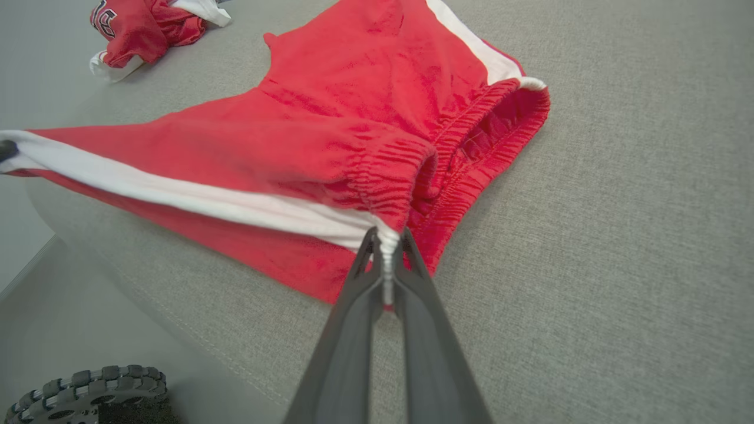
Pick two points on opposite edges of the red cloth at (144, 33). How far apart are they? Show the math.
Actual size ≈ 13.5 cm
Endpoints: (101, 33), (202, 33)
Apparent size = 202 - 101 = 101 px
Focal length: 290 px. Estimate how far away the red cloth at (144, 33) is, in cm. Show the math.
Depth = focal length · actual size / apparent size = 290 · 13.5 / 101 = 38.8 cm
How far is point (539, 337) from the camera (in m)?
0.144
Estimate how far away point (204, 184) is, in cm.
15.6
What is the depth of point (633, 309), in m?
0.138
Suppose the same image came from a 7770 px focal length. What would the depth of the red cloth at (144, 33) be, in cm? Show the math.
Depth = focal length · actual size / apparent size = 7770 · 13.5 / 101 = 1038.6 cm
